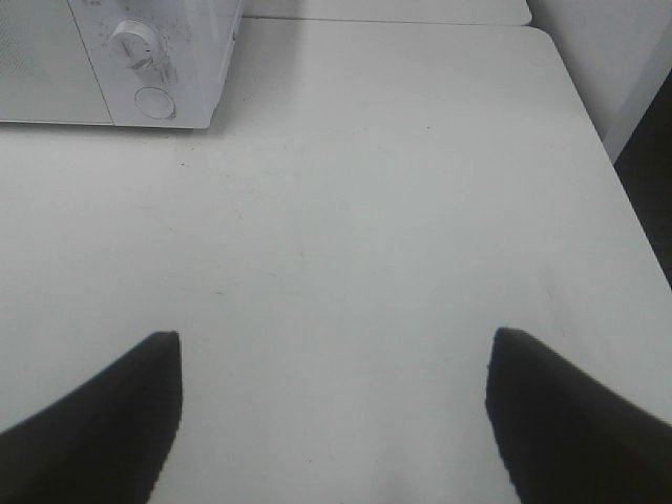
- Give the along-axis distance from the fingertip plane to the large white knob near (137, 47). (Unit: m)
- 0.357 meters.
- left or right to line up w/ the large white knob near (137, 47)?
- Left.
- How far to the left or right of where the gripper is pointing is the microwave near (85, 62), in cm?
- 21.0 centimeters left.
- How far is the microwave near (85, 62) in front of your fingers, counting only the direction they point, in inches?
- 15.2 inches.
